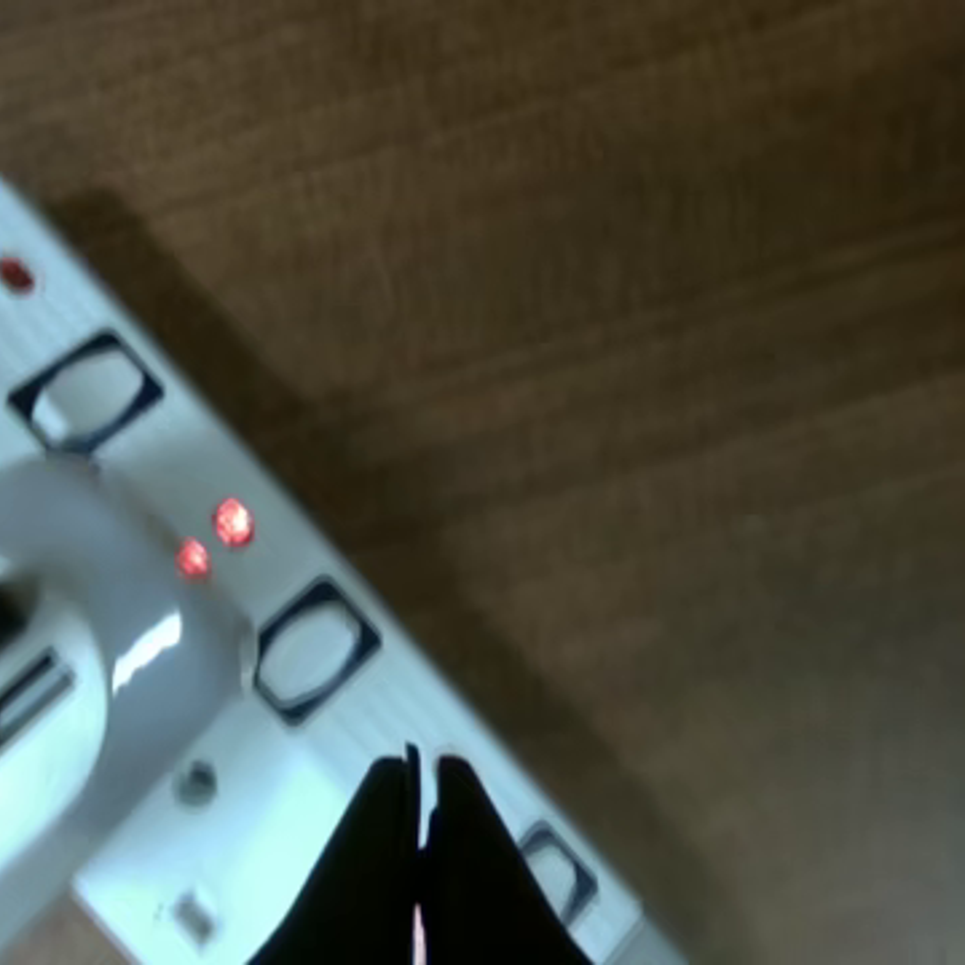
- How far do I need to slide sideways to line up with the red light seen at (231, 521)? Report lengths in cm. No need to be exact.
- Left: 3 centimeters
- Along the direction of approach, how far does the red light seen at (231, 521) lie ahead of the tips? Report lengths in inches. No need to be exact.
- About 2 inches
